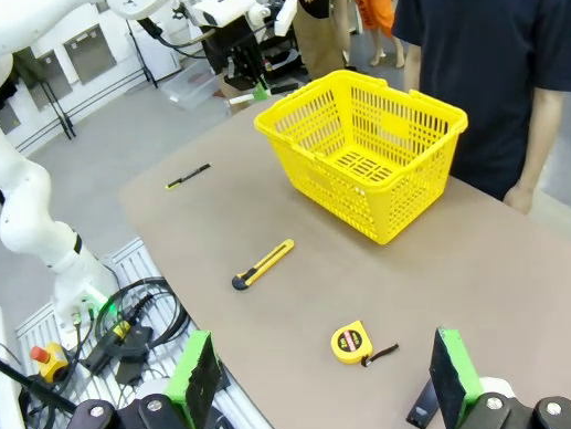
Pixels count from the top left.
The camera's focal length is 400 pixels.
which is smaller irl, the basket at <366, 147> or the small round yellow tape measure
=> the small round yellow tape measure
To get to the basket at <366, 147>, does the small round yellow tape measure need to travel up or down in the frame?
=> up
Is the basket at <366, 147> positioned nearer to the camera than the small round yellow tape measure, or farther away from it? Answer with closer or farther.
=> farther
